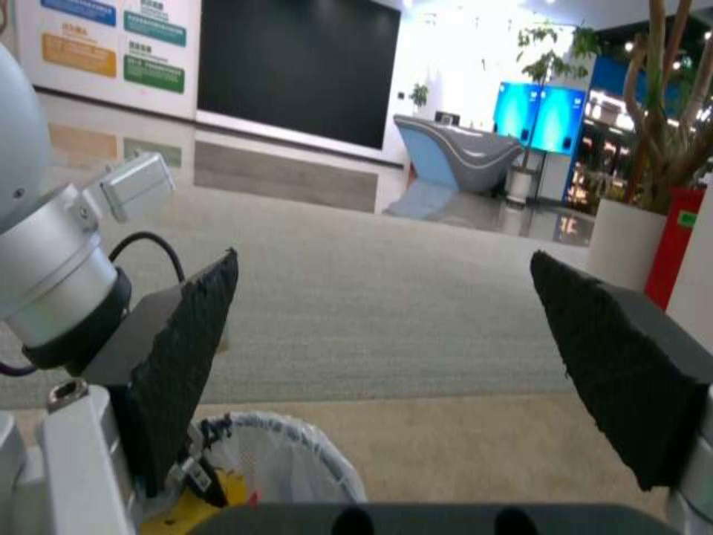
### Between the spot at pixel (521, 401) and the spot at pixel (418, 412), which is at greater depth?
the spot at pixel (521, 401)

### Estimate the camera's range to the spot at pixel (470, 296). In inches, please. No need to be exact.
76 inches

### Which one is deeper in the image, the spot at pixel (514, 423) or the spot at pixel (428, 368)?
the spot at pixel (428, 368)

